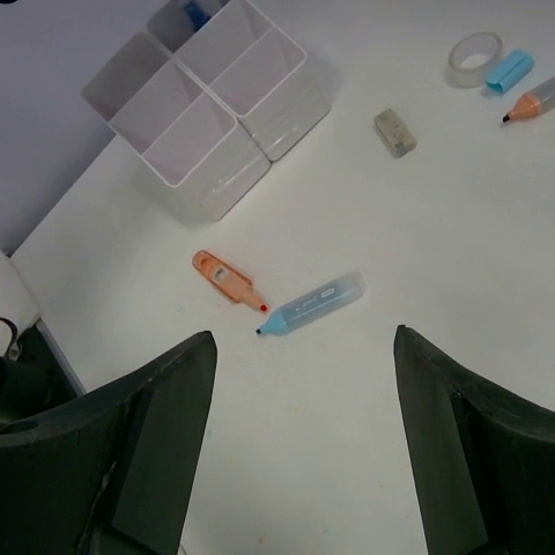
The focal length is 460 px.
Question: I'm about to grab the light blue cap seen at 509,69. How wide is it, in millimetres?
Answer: About 25 mm.

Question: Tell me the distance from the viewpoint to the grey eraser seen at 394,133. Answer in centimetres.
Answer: About 43.3 cm.

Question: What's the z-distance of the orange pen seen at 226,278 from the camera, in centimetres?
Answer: About 44.4 cm.

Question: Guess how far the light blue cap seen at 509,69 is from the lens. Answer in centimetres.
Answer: About 40.3 cm.

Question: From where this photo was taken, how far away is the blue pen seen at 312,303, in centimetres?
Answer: About 39.1 cm.

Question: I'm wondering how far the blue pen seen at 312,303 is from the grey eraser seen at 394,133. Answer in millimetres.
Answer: About 182 mm.

